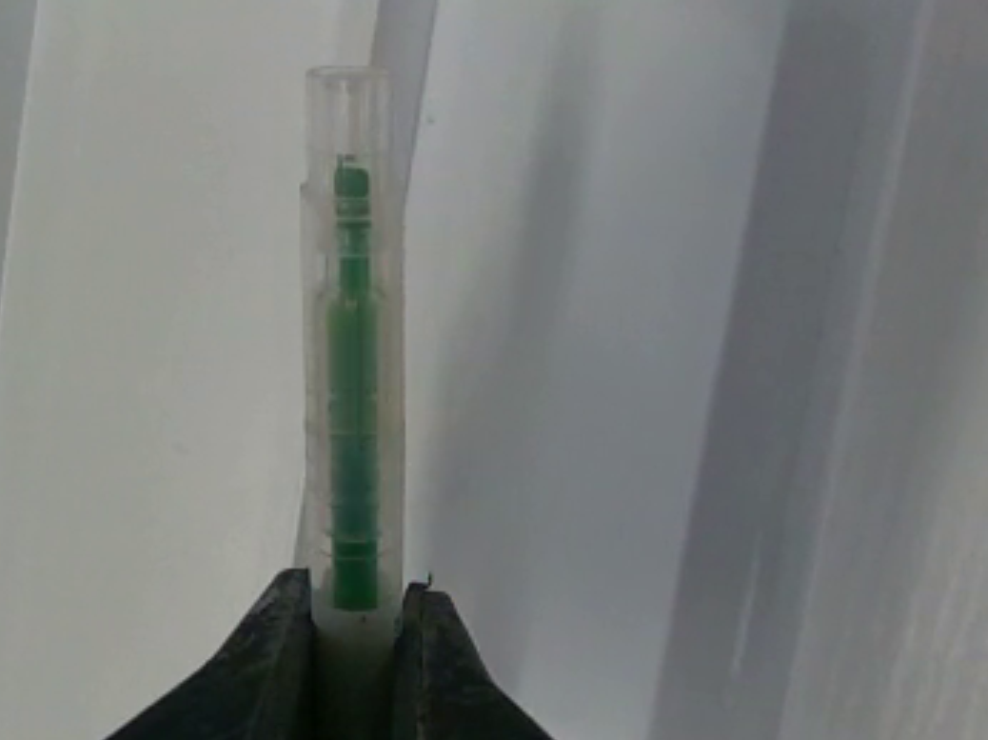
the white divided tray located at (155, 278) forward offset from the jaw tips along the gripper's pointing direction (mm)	87
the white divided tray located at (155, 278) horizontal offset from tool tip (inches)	1.7 left
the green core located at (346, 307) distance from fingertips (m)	0.060
